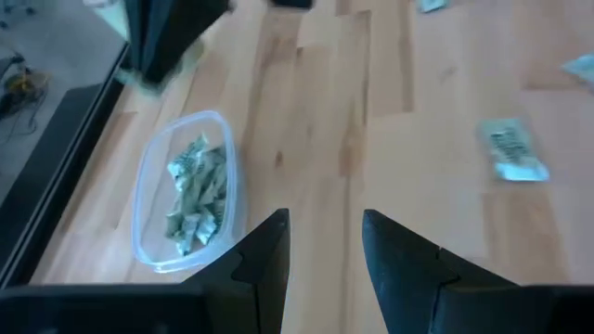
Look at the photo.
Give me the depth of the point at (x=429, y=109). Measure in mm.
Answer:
Maybe 271mm.
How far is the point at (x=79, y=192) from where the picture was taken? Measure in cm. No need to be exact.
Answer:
It's about 37cm away.
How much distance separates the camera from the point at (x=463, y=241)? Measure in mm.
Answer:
The camera is 214mm from the point at (x=463, y=241).
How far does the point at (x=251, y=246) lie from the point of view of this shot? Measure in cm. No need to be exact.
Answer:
Estimated at 8cm.
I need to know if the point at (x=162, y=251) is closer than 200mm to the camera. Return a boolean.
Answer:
False
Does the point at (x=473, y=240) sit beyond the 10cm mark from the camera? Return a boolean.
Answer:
True
